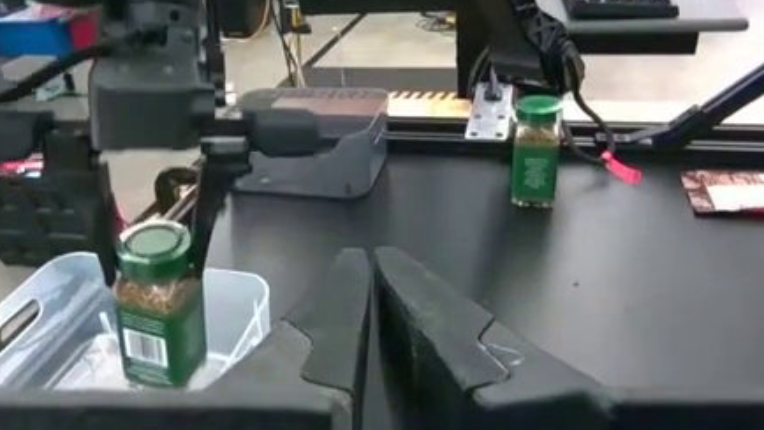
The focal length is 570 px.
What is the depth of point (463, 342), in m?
0.067
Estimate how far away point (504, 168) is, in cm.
66.0
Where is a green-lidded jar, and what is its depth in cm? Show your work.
Position in the image: (159, 289)
Edge pixels: (118, 307), (200, 300)
Size in the image = sqrt((200 - 118)**2 + (307 - 300)**2) = 82 px
True size ~ 4.8 cm
Depth = focal length * true size / size in the image = 570 * 4.8 / 82 = 33.4 cm
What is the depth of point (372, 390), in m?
0.407
